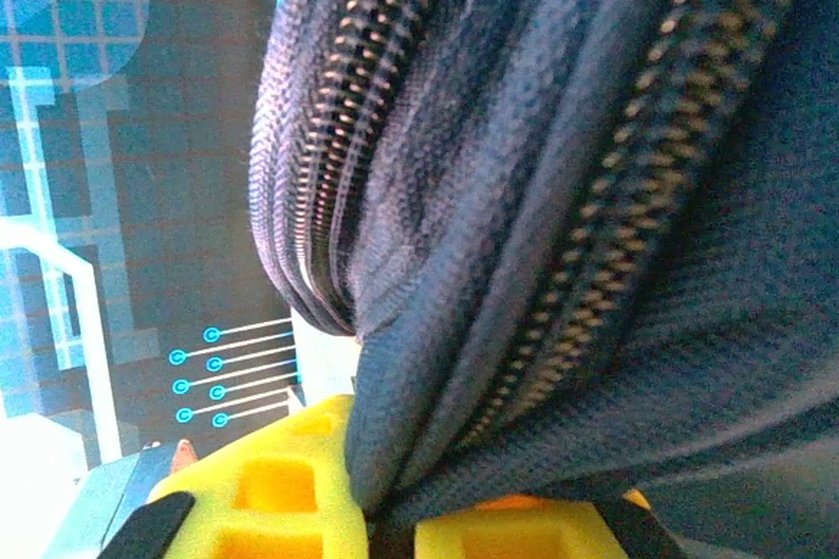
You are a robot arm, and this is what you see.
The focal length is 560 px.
lateral and vertical gripper move to the zipper track at [687, 111]: Right: 2.5 cm; up: 5.9 cm.
